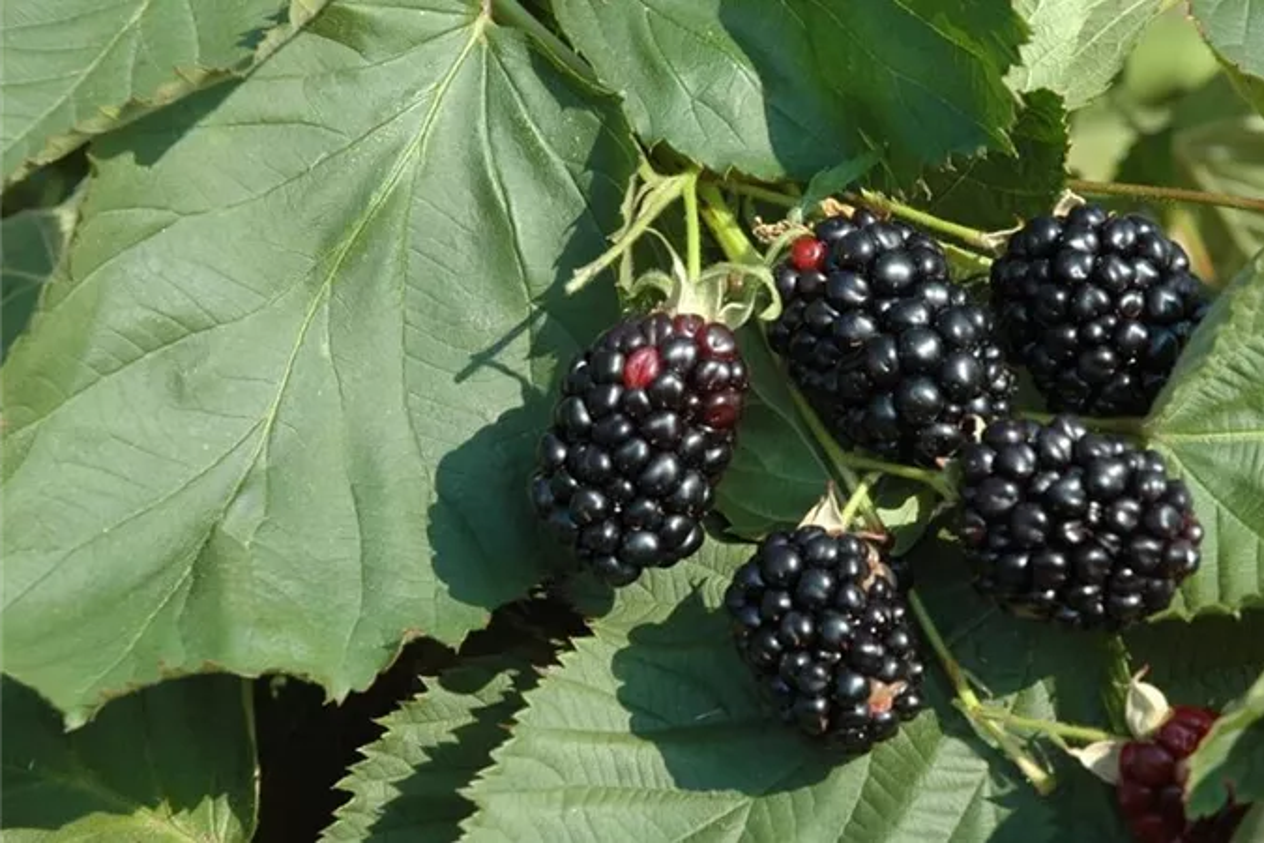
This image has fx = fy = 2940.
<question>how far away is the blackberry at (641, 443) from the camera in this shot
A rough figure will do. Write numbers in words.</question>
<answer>two hundred eighty-five millimetres</answer>
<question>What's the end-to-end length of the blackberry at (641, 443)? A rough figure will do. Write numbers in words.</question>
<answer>twenty-seven millimetres</answer>
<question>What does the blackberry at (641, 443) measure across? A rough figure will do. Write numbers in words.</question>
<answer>seventeen millimetres</answer>
